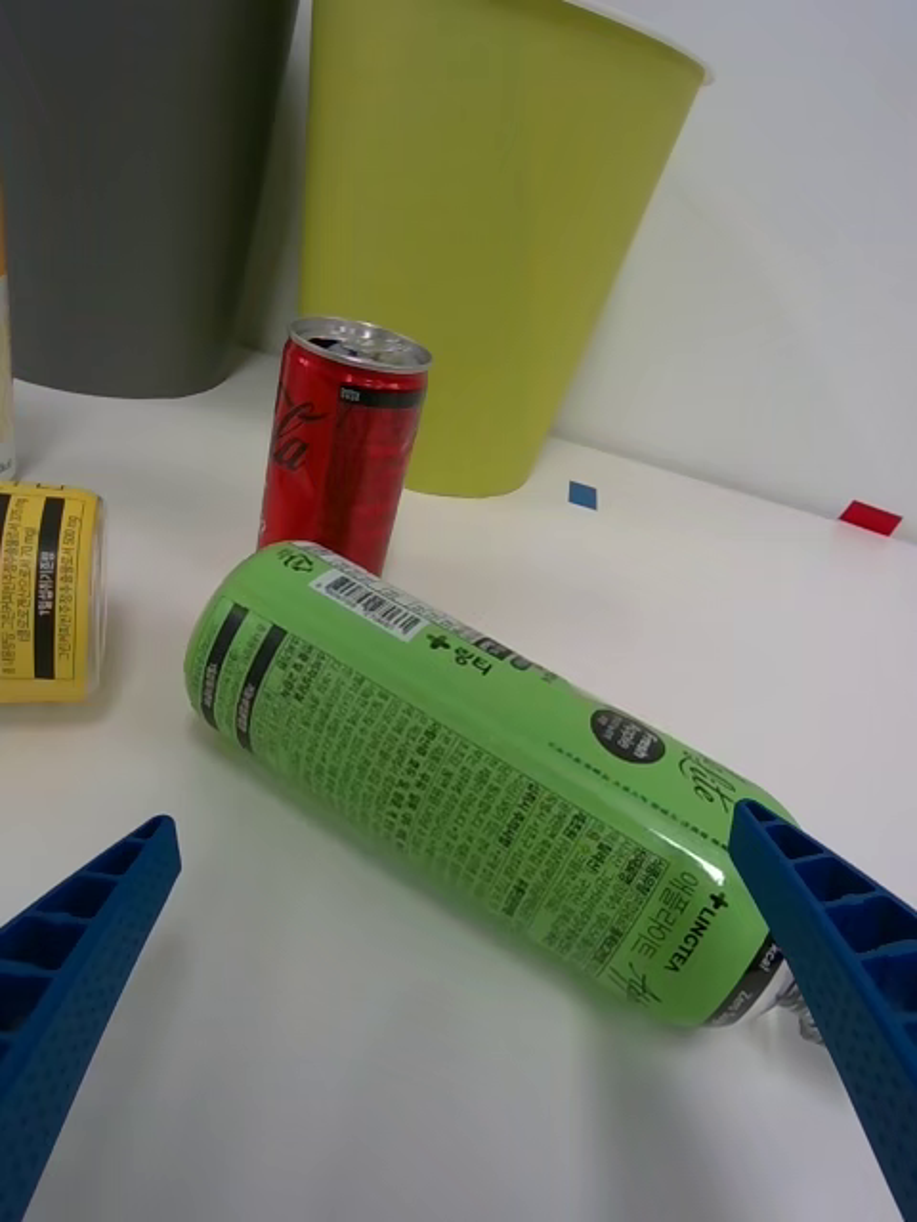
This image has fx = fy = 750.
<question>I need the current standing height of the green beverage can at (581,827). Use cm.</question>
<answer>6.4</answer>
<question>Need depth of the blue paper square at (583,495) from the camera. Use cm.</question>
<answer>48.6</answer>
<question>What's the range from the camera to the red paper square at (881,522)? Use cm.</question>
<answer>58.5</answer>
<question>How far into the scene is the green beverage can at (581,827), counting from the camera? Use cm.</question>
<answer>17.0</answer>
